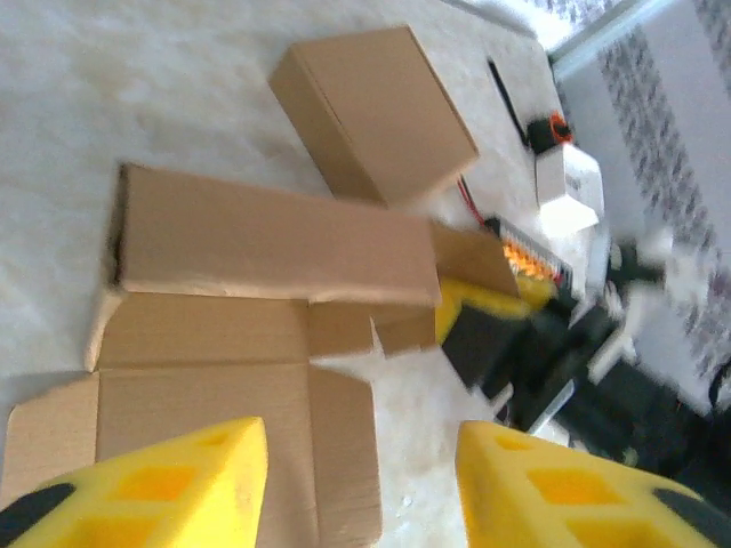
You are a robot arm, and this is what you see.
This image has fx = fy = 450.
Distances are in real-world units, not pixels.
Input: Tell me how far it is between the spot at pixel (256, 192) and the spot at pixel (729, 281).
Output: Somewhere around 65.7 cm.
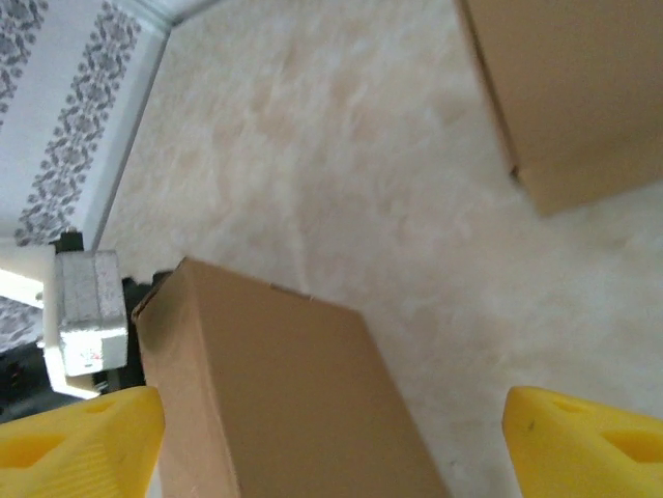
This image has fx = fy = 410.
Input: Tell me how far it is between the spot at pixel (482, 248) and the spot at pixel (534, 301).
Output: Somewhere around 4.6 cm.
